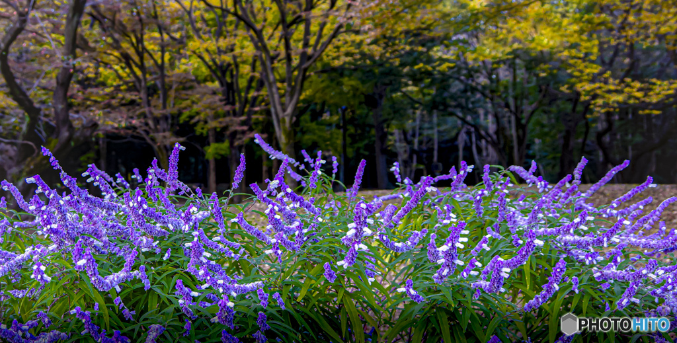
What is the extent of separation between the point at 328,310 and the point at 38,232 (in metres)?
1.86

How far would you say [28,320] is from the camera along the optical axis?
8.30 feet

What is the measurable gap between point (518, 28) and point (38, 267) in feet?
57.9

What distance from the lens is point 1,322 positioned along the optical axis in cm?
258

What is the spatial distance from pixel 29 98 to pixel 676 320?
1442 cm

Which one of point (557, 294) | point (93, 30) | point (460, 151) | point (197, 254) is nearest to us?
point (197, 254)

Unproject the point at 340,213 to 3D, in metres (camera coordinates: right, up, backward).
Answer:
(0.02, -0.28, -3.27)

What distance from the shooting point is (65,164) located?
20.0m

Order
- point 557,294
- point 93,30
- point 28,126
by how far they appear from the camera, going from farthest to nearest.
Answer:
1. point 93,30
2. point 28,126
3. point 557,294

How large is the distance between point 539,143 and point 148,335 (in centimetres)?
2693

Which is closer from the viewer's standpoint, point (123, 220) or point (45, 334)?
point (45, 334)

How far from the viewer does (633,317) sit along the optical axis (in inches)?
102

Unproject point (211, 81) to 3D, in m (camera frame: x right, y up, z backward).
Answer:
(-5.80, 4.10, -22.53)

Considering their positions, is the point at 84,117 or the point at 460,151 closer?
the point at 84,117

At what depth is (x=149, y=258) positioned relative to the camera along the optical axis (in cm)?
265

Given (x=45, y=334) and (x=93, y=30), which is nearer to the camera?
(x=45, y=334)

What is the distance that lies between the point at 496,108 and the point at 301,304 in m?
18.7

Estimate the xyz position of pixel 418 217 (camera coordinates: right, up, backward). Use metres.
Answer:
(0.57, -0.33, -3.53)

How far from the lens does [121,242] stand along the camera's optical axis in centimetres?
288

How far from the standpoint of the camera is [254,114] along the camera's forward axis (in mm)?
20406

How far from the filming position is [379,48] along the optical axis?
52.3ft

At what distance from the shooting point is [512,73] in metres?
21.6

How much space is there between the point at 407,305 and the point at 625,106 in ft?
55.7
